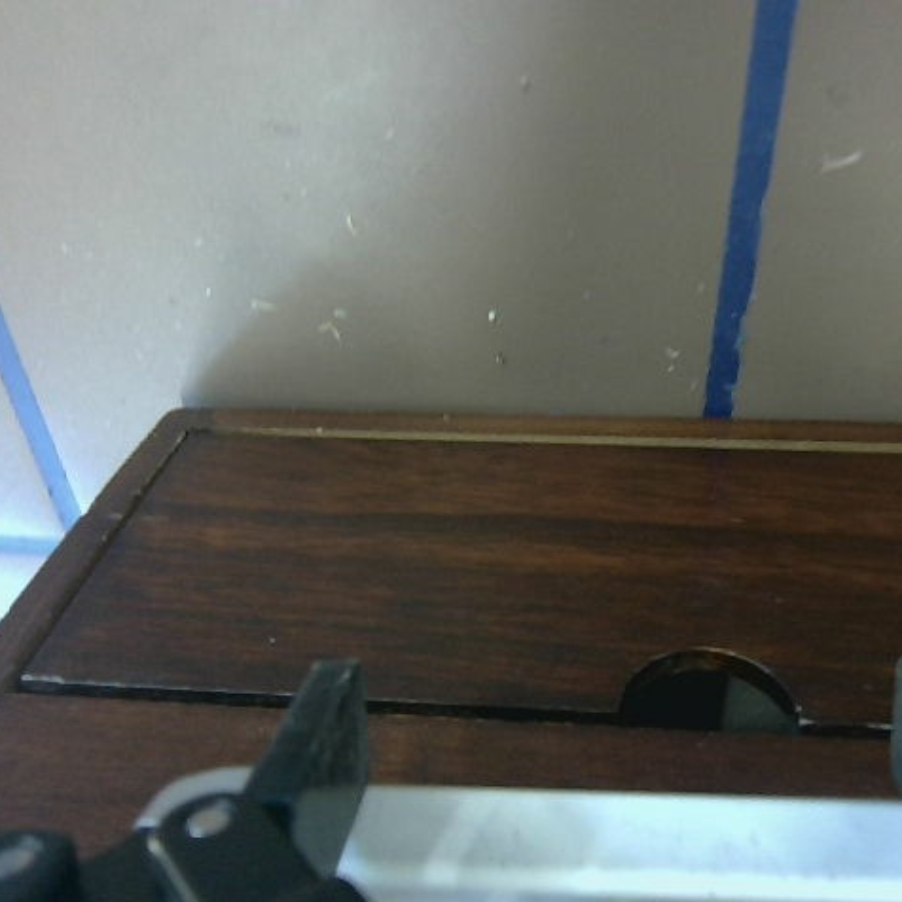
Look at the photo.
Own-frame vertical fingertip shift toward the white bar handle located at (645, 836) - Down
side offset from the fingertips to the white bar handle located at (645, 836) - 0.4 centimetres to the right
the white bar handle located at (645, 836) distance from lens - 16.5 centimetres
